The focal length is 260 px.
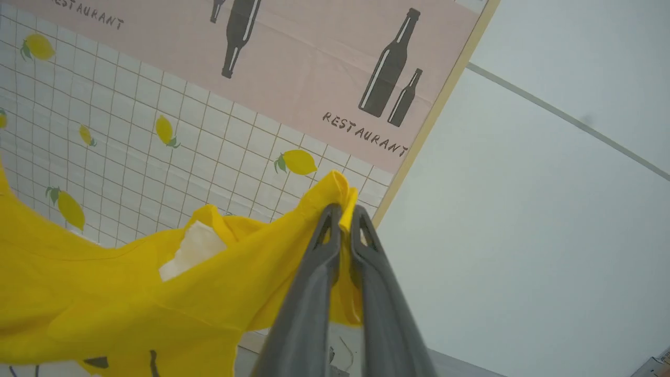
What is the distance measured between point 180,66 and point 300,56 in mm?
232

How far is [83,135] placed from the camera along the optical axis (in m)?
0.544

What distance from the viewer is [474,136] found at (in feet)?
2.117

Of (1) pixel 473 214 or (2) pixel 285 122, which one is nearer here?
(2) pixel 285 122

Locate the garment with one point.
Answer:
(130,283)

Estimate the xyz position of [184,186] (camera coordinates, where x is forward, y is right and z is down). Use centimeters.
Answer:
(56.0, -32.8, -0.5)

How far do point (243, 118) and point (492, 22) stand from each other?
590 millimetres

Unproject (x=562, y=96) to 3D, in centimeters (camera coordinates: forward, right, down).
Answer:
(60.3, 54.9, -22.2)

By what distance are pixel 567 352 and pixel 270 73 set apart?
122.8 centimetres

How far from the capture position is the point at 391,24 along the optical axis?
0.434 m

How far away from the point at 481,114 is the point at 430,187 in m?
0.215

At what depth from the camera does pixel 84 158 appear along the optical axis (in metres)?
0.562

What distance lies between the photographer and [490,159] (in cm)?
65.8

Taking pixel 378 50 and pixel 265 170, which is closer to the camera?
pixel 378 50

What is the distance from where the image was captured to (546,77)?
593 mm

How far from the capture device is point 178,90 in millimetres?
496

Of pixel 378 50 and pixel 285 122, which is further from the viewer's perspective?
pixel 285 122

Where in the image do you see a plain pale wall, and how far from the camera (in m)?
(523,236), 0.712 m

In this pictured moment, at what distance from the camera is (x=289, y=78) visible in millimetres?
474
